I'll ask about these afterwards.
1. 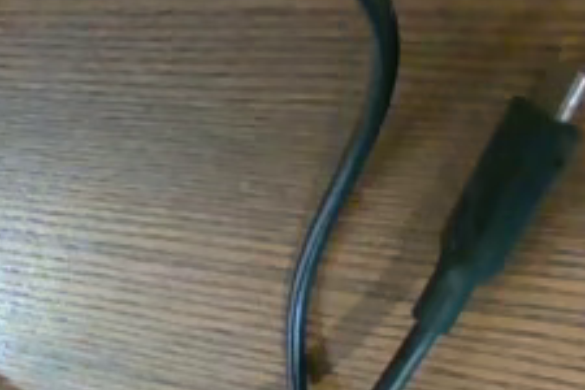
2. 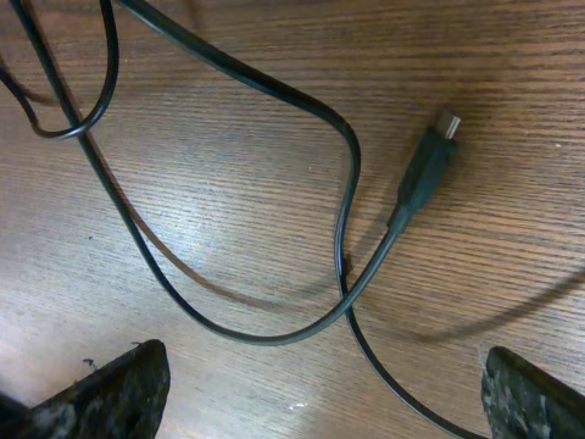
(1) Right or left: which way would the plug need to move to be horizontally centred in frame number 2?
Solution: left
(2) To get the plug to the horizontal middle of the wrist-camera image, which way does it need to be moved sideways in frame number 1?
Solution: left
